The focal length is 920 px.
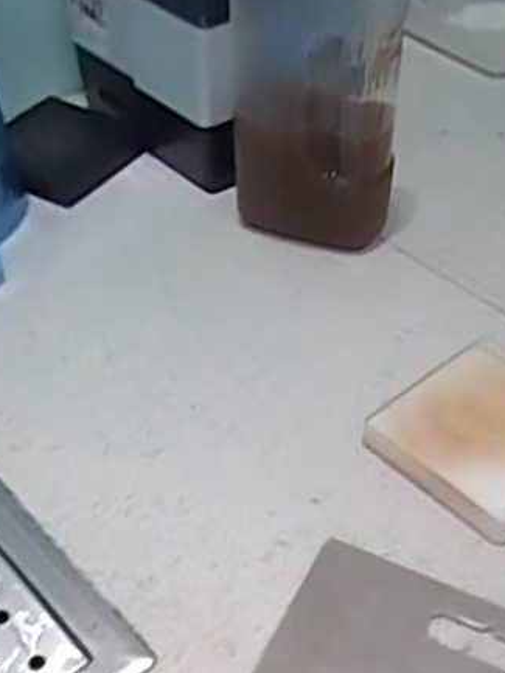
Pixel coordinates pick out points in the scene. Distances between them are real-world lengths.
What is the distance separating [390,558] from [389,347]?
0.189m

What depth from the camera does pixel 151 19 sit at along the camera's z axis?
794 mm

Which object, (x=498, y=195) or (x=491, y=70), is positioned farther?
(x=491, y=70)

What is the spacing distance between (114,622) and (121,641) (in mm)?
14

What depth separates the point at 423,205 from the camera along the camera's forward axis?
0.812m

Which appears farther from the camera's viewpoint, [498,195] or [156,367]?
[498,195]

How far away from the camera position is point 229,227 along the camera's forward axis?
0.800 metres

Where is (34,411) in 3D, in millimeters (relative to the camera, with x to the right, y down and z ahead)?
(-153, 53, 658)

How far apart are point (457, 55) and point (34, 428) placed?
0.600 meters

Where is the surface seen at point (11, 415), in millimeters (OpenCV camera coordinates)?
(-169, 56, 655)

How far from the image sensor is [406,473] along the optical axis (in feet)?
1.988

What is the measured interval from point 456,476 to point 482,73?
0.531 meters

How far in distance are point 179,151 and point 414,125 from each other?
0.736ft

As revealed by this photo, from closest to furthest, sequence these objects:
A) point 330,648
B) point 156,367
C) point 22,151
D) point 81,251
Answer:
point 330,648 < point 156,367 < point 81,251 < point 22,151

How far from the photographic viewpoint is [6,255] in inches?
30.41

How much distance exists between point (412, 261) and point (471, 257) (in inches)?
1.96

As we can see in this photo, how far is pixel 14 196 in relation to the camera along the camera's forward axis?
809mm

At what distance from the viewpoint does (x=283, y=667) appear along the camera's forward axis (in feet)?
1.677

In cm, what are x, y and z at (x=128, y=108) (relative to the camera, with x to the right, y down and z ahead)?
(-11.4, -21.1, 88.0)

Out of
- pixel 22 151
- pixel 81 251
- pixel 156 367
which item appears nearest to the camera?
pixel 156 367

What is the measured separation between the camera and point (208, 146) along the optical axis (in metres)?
0.802

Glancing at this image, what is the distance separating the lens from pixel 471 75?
0.960 metres
